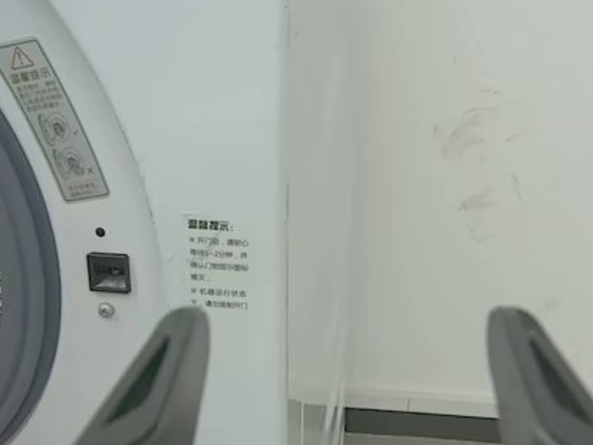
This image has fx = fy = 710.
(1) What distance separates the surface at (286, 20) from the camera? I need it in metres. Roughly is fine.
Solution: 0.32
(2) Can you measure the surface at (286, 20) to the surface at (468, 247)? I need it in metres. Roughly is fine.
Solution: 0.70
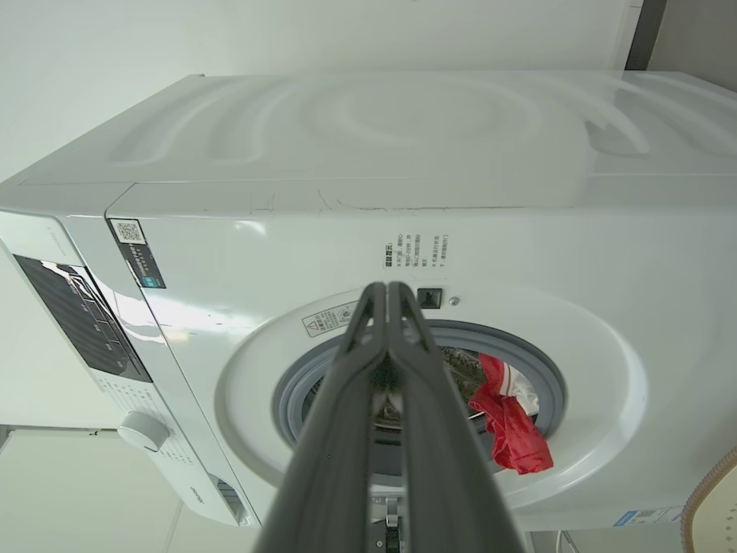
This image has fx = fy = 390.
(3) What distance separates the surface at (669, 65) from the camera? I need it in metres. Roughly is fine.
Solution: 0.69
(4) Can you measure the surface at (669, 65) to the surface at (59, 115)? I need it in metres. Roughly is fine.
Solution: 1.22
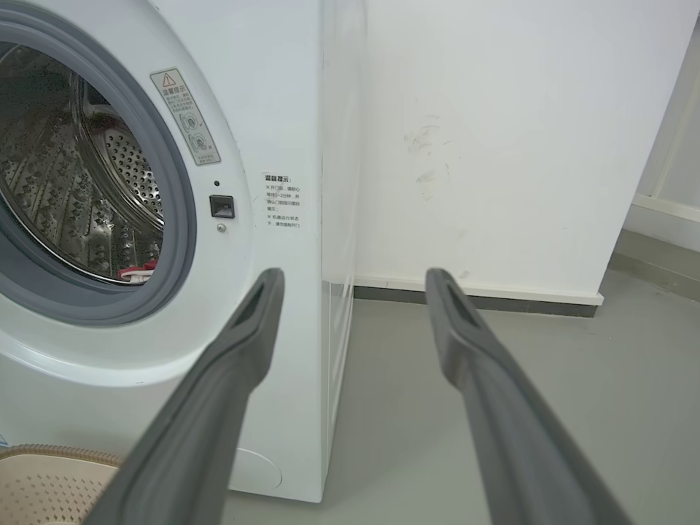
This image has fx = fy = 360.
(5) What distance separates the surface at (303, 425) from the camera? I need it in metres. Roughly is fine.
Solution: 0.46
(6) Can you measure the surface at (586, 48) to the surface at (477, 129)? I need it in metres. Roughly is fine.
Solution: 0.26
